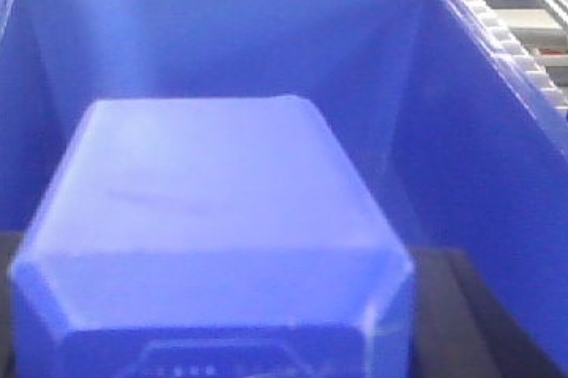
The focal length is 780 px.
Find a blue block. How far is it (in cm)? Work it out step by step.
Pixel: (213, 271)
Endpoints: (14, 318), (409, 318)
Size in the image = 409 − 14 = 395 px
Real size ≈ 4.0 cm
Depth = focal length × real size / size in the image = 780 × 4.0 / 395 = 7.9 cm
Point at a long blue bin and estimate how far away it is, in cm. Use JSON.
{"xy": [472, 166], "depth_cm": 51.3}
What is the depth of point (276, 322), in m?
0.073
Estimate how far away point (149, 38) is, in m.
0.611
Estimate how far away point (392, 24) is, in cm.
61.0
